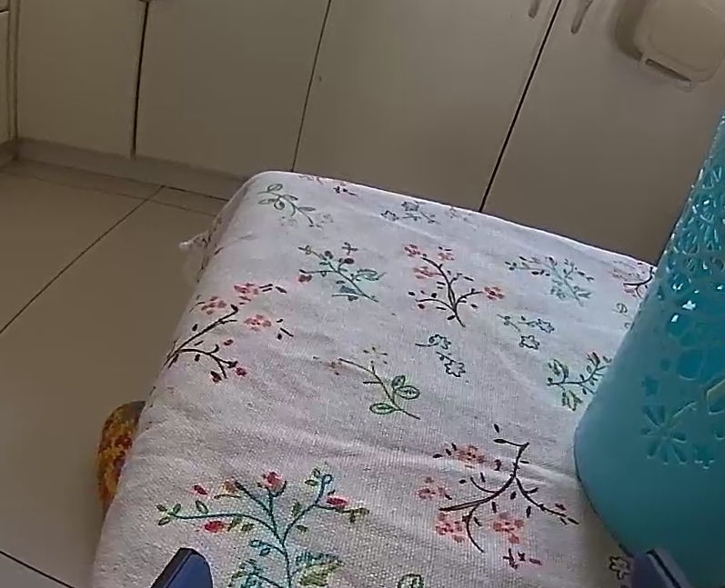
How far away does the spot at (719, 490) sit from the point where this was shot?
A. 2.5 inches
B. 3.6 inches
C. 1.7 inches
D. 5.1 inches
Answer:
D
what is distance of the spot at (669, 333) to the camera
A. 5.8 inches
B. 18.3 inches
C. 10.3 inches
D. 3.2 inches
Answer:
A
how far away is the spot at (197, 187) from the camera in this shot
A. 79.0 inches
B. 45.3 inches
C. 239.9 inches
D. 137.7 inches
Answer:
B
